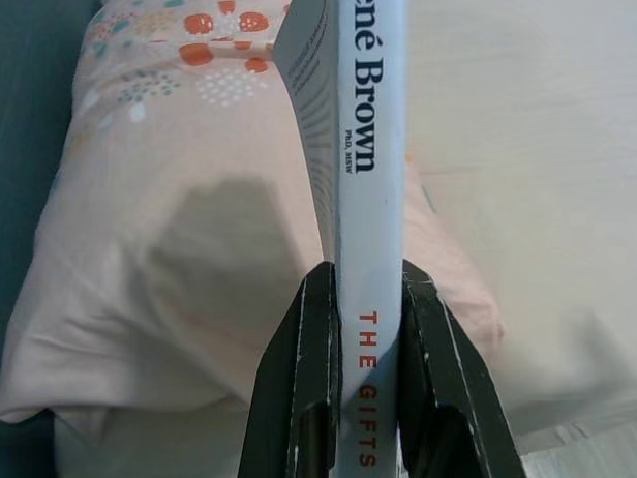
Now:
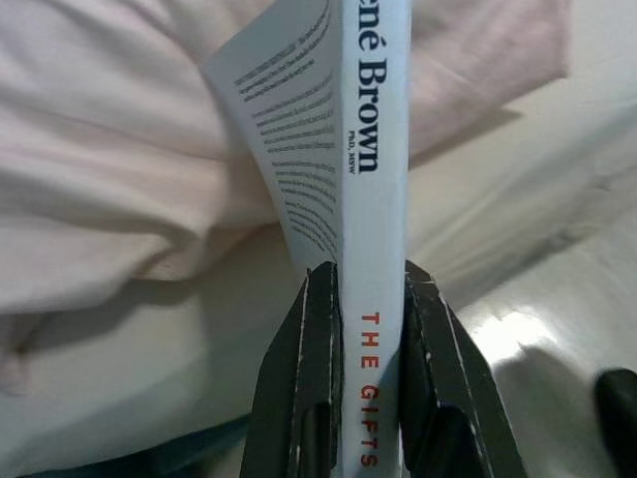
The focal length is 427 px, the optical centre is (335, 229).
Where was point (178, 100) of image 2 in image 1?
hidden
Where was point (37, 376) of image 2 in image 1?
[125, 433]
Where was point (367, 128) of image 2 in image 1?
moved
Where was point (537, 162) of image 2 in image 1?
hidden
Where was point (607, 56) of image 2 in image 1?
[555, 374]
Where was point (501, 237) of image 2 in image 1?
hidden
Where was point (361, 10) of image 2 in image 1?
moved
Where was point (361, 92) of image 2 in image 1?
moved
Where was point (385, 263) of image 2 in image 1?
moved
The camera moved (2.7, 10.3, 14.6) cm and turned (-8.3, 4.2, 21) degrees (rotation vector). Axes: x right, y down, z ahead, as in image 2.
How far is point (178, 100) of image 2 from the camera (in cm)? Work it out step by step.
Same point in image 1: hidden, so can't triangulate
Depth by eye ~ 18.6 cm
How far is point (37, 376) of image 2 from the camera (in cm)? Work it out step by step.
Same point in image 1: (125, 433)
Lens distortion: small
Corrected for the turn = (125, 433) rotated by (8.3, -4.2, -21) degrees = (176, 431)
Disparity in x = 176 - 37 = 139 px
Pixels from centre = 176 - 335 = -159 px
Depth = (focal length * move right - pixels from centre * move ahead) / disparity = (427 * 2.7 - (-159) * 14.6) / 139 = (1152.9 - (-2321.4)) / 139 = 3474.3 / 139 = 25.0 cm
